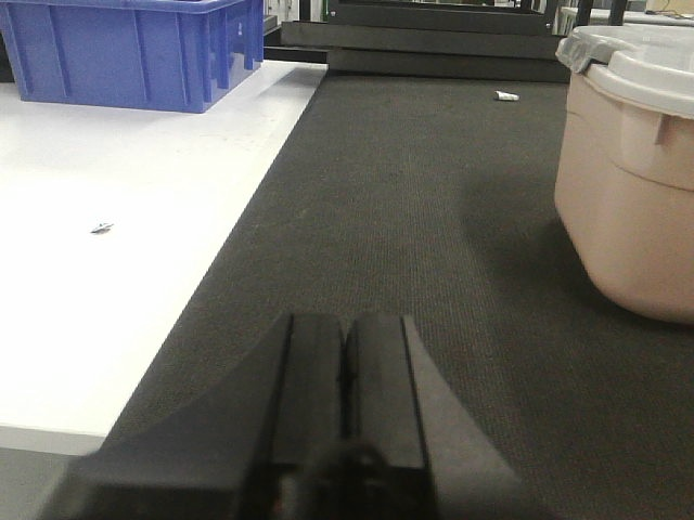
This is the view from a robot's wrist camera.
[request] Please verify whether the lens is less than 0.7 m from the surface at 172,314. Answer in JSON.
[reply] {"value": true}
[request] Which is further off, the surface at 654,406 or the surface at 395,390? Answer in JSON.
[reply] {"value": "surface at 654,406"}
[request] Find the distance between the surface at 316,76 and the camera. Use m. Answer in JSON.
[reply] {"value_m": 1.10}
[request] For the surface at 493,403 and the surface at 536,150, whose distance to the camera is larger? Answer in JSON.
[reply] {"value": "surface at 536,150"}
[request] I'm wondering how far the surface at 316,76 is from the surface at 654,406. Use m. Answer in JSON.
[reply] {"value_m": 0.95}
